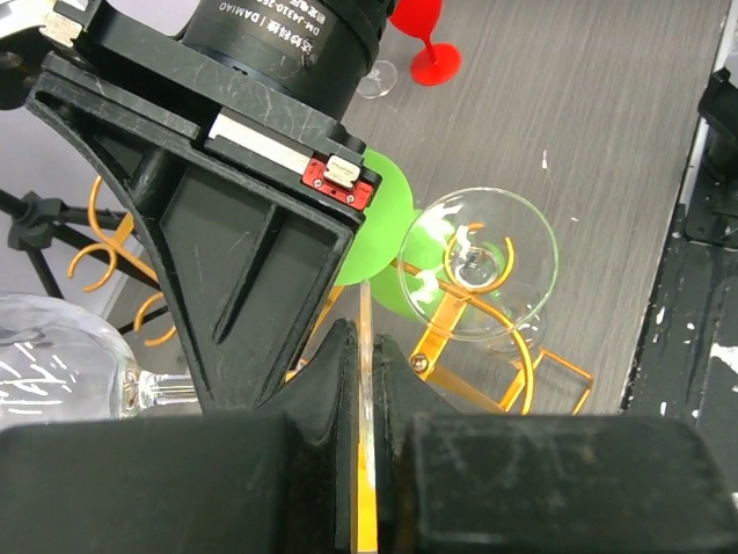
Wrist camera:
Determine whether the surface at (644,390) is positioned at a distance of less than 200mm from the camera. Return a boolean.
false
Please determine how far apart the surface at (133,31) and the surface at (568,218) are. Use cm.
53.5
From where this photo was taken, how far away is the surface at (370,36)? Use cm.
16.3
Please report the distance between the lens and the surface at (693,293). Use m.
0.504
